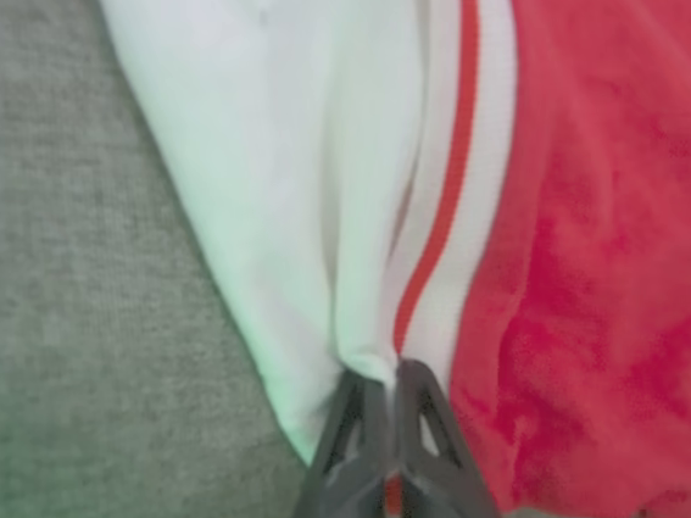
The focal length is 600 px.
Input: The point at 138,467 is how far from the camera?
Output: 8.3 cm
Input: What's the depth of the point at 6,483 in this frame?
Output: 7.7 cm
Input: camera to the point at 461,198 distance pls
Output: 9.9 cm
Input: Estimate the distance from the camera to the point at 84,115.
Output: 9.0 cm
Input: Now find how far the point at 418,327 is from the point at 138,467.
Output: 4.6 cm
